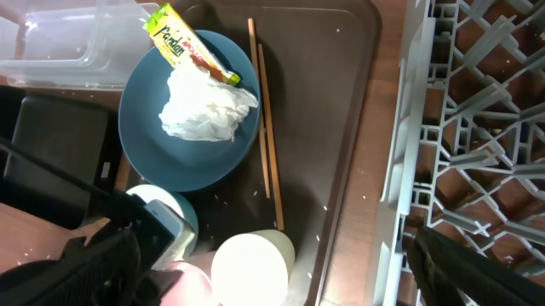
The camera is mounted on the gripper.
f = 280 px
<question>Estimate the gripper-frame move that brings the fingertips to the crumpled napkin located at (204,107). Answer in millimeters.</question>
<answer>Left 85 mm / down 24 mm / forward 274 mm</answer>
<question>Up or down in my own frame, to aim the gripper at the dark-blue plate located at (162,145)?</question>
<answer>Down</answer>
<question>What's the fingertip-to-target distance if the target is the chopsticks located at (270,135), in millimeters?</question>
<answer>258 mm</answer>
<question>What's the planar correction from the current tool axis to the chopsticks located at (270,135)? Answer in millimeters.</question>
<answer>Left 1 mm / down 55 mm</answer>
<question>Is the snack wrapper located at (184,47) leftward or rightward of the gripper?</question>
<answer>Left</answer>
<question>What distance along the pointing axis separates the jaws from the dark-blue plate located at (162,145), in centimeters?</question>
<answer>28.3 cm</answer>
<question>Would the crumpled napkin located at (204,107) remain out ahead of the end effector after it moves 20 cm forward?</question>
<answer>Yep</answer>
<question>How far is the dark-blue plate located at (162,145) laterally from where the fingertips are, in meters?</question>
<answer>Left 0.153 m</answer>
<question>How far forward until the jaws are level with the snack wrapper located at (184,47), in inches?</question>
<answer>11.5 in</answer>
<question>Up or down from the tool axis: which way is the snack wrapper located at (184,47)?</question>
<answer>Up</answer>
